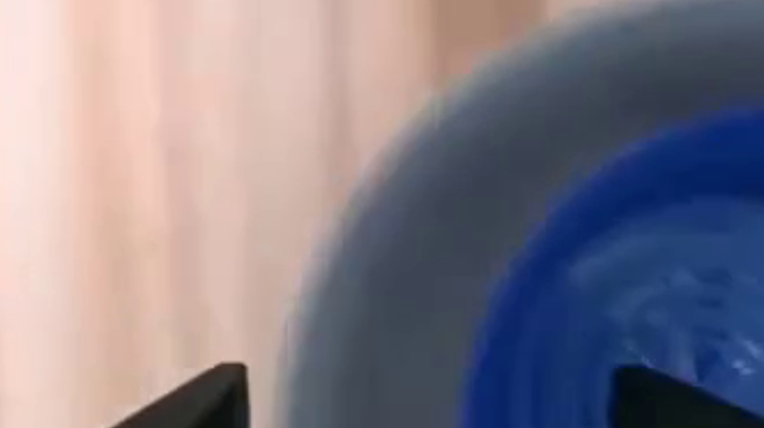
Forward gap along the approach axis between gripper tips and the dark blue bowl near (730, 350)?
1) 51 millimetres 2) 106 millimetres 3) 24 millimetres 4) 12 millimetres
1
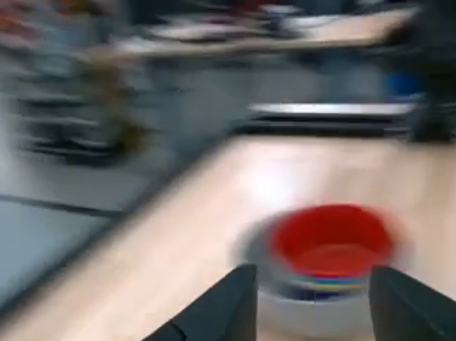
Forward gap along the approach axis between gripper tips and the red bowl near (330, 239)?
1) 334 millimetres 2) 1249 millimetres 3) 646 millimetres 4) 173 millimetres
1
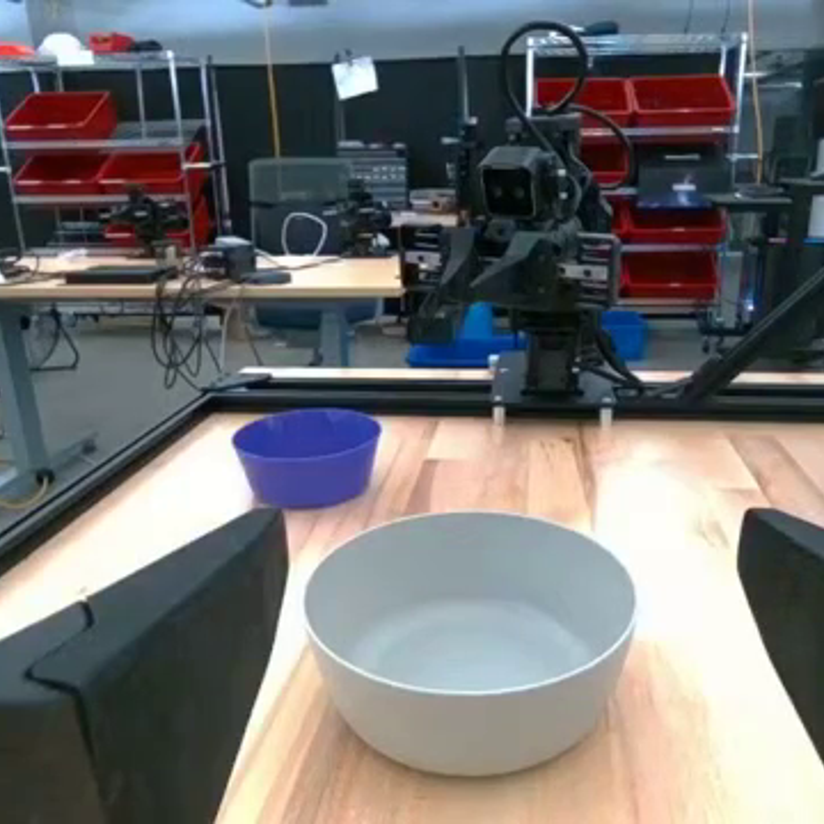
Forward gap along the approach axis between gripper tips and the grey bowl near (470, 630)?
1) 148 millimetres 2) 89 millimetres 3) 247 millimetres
3
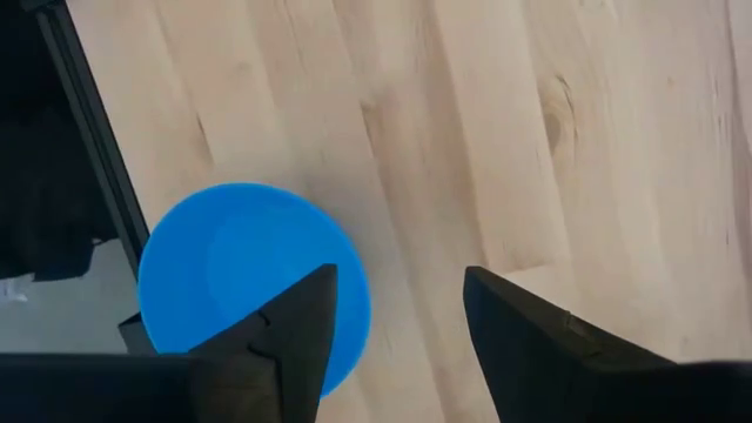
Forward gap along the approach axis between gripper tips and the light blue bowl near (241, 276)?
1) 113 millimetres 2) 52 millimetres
1
